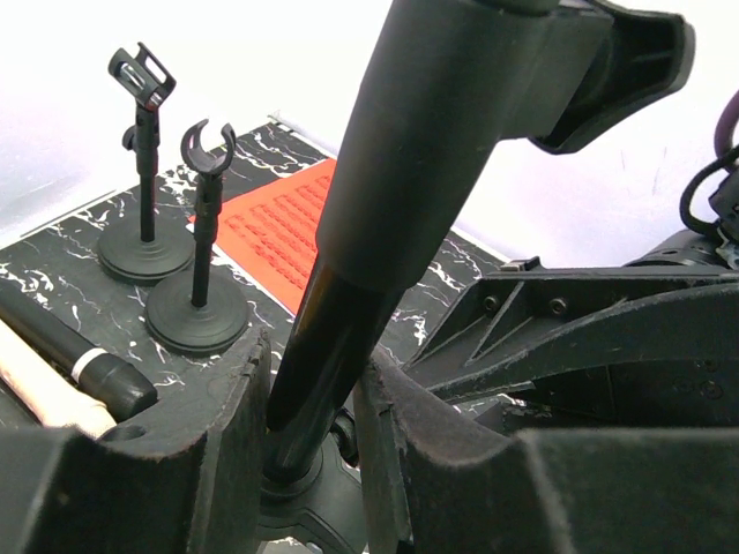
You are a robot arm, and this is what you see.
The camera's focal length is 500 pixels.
**Question:** Does the end effector need a leftward or rightward shift to align with the black microphone at pixel x=58, y=346?
A) right
B) left
**Answer:** B

**Question:** Is the cream microphone at pixel x=12, y=364 sitting left or right of the fingertips?
A) left
B) right
**Answer:** A

**Question:** Quick check: fingertips to the cream microphone at pixel x=12, y=364, along the approach axis, how far?
A) 0.14m
B) 0.03m
C) 0.07m
D) 0.29m
**Answer:** A

